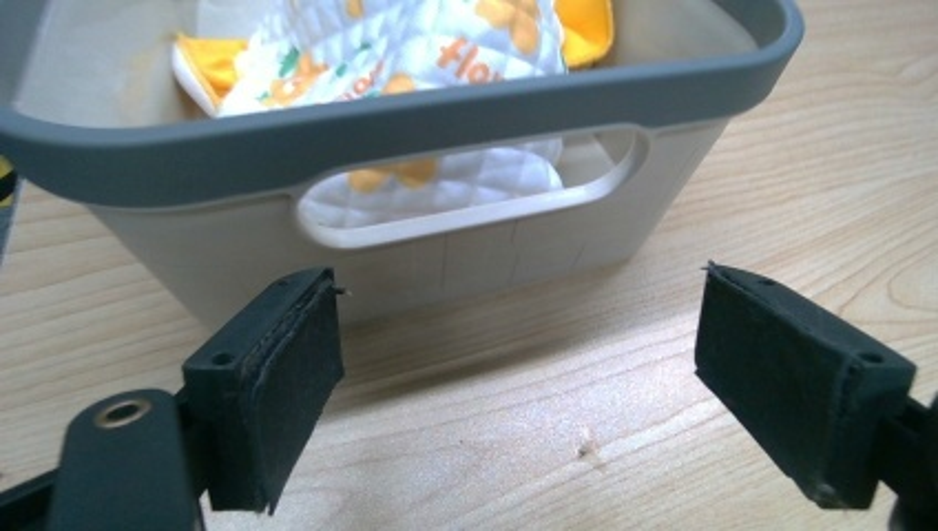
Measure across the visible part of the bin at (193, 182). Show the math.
Real size ≈ 15.9 cm
Edge pixels: (16, 163), (697, 163)
Size in the image = 697 − 16 = 681 px
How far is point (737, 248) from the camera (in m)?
0.197
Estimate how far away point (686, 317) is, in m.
0.175
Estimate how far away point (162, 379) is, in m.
0.148
